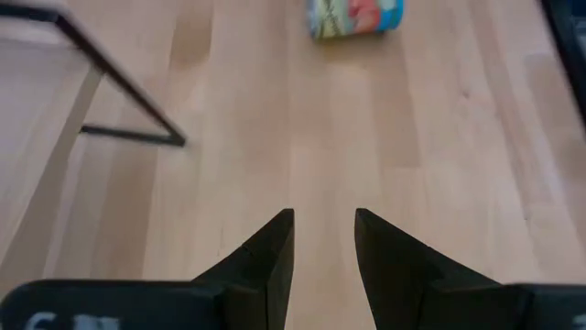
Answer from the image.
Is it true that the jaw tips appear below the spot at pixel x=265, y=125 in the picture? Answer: Yep.
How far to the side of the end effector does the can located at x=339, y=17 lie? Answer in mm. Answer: Roughly 35 millimeters to the right.
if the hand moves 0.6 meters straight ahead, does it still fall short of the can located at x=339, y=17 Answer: nope
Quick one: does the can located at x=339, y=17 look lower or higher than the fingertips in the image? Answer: The can located at x=339, y=17 is higher in the image.
